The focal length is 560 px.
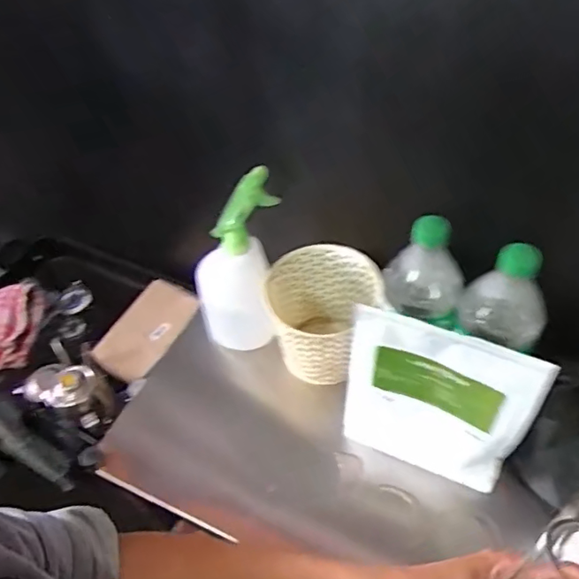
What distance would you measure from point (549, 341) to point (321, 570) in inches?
15.14

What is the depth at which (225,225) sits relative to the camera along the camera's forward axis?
62.0cm

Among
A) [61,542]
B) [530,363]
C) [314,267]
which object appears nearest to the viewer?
[61,542]

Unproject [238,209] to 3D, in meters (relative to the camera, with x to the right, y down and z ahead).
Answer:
(-0.058, -0.090, 0.631)

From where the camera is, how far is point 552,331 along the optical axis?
0.600 metres

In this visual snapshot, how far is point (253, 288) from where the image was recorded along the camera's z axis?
712mm

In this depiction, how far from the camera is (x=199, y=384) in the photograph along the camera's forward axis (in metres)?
1.303

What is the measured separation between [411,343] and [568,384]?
22.5cm

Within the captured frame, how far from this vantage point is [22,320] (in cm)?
92.2

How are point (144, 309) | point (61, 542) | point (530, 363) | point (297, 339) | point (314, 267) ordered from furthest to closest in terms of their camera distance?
1. point (144, 309)
2. point (314, 267)
3. point (297, 339)
4. point (530, 363)
5. point (61, 542)

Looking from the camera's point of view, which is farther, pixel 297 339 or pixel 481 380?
pixel 297 339

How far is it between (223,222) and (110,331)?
402mm

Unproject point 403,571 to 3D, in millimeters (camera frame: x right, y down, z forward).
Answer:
(71, 176, 346)

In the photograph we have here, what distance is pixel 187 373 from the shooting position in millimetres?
1293

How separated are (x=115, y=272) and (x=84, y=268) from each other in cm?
6.1

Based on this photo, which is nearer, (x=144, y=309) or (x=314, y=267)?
(x=314, y=267)

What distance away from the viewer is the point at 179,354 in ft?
4.160

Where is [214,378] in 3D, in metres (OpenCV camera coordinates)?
(-0.174, 0.207, 1.293)

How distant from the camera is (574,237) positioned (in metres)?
0.534

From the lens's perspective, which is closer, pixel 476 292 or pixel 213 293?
pixel 476 292

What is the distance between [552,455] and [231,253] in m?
0.420

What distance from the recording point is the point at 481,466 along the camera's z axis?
613 mm

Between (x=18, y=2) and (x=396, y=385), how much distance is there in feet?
2.194
